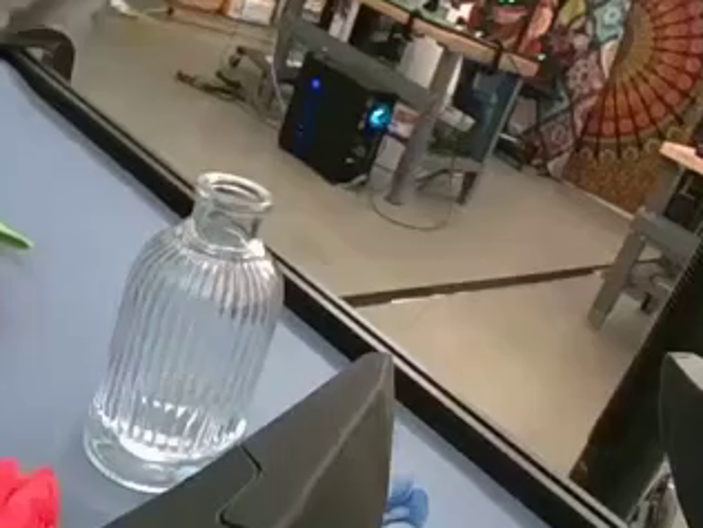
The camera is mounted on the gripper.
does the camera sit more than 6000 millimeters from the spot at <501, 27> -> No
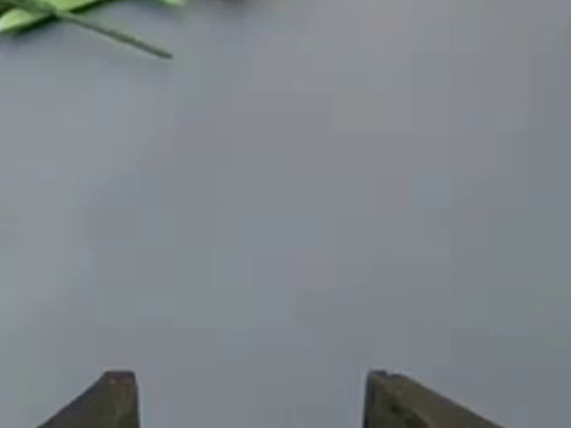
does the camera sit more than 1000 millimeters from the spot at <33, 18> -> No
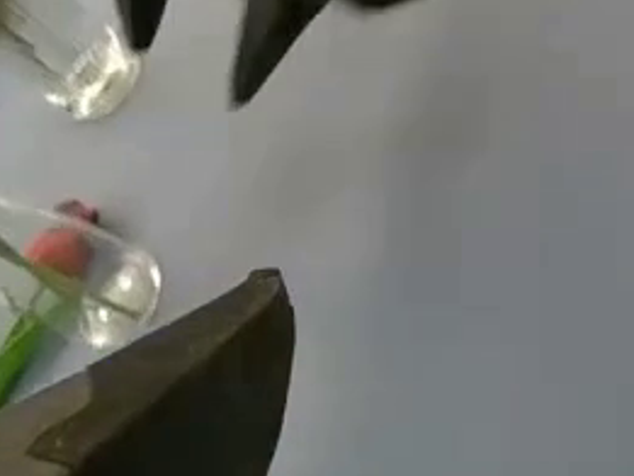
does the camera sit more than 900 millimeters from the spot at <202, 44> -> No
